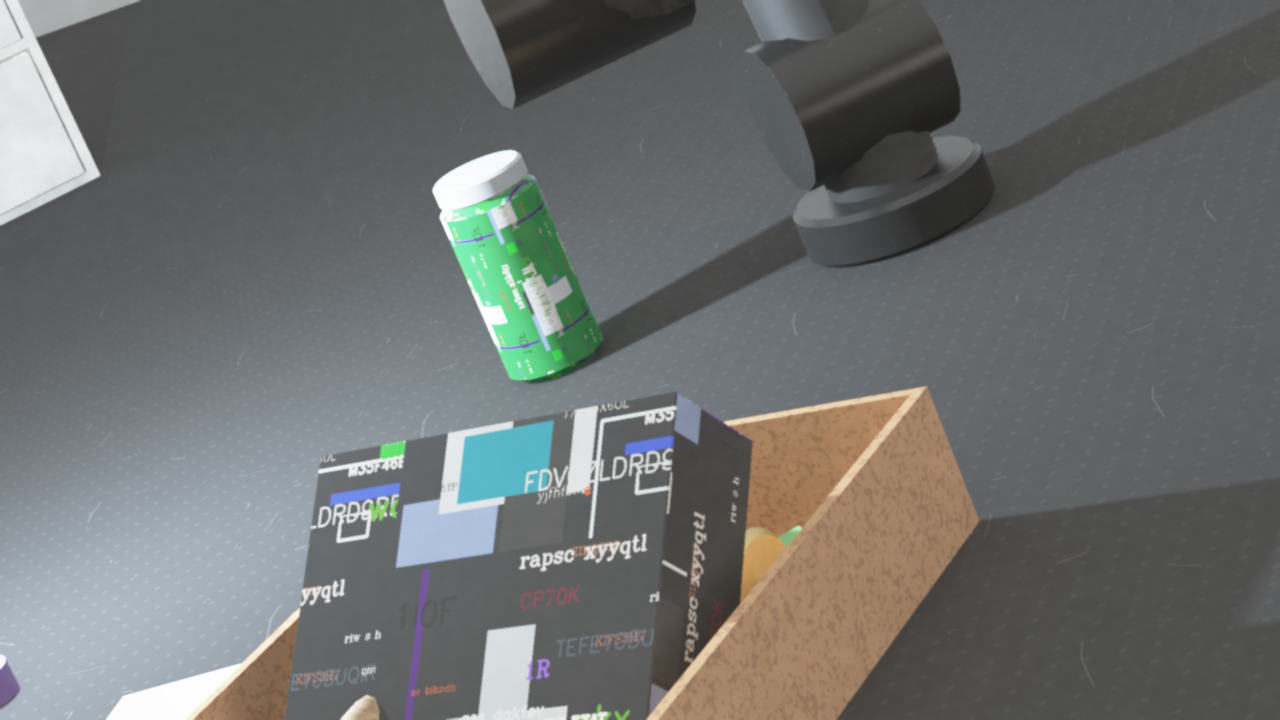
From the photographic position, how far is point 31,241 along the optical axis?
9.917 feet

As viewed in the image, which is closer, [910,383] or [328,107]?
[910,383]

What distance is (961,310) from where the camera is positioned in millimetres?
1736

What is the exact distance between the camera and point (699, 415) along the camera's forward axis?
132.6cm

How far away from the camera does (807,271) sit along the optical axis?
1920 mm

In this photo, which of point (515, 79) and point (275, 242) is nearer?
point (515, 79)

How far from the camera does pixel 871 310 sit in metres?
1.799

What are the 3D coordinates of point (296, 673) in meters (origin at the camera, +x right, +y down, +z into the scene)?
(-0.161, 0.147, 1.386)

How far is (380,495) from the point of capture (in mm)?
1398

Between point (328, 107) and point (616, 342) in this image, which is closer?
point (616, 342)

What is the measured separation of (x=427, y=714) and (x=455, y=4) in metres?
0.423

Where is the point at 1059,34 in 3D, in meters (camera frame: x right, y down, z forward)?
(0.315, -0.244, 2.216)

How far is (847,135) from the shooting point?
1.859 meters

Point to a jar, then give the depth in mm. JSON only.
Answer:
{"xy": [517, 268], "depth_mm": 1889}

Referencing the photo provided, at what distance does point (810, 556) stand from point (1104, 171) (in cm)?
63.8

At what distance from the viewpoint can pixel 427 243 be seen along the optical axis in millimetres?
2377

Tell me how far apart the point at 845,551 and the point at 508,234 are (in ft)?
1.963

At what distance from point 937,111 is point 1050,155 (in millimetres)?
106
